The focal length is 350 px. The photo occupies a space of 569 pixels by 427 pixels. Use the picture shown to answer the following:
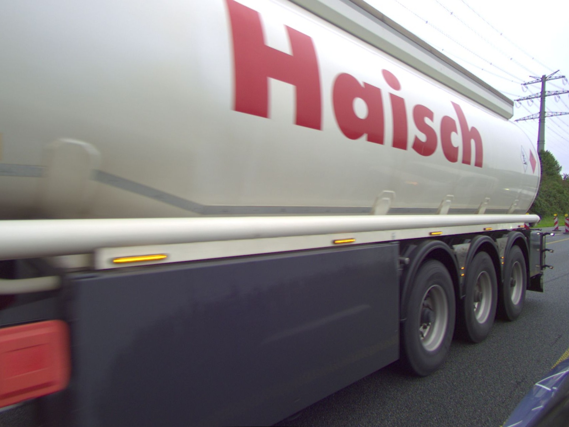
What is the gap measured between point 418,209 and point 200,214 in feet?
8.53

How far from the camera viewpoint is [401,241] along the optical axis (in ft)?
11.0

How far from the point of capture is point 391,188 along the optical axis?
10.3 feet

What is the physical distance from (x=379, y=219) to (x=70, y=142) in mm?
2238

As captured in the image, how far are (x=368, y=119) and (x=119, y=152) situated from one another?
67.7 inches

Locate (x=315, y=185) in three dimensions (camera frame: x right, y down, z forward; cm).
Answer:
(22, -19, 250)

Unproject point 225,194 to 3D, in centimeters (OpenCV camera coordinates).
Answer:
(-32, -10, 190)

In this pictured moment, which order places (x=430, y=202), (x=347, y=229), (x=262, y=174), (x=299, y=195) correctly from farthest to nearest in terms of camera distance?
(x=430, y=202)
(x=347, y=229)
(x=299, y=195)
(x=262, y=174)

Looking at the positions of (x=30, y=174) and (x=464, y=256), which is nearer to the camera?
(x=30, y=174)

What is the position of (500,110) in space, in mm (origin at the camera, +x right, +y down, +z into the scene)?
(3539, -1634, 6019)

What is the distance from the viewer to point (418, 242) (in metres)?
3.40

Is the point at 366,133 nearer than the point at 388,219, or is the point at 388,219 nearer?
the point at 366,133

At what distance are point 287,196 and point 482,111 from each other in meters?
3.60

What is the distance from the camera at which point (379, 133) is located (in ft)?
8.81

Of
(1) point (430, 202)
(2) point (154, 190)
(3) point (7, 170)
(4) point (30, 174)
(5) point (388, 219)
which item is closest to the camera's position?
(3) point (7, 170)

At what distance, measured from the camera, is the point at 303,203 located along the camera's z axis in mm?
2522

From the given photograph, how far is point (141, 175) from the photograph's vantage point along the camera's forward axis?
1.59 metres

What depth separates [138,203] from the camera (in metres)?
1.74

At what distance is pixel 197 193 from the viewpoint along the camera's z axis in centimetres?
179

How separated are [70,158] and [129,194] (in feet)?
1.07

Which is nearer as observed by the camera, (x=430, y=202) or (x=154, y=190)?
(x=154, y=190)

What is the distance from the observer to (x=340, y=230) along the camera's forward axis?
2.50 m

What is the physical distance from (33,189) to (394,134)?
96.3 inches
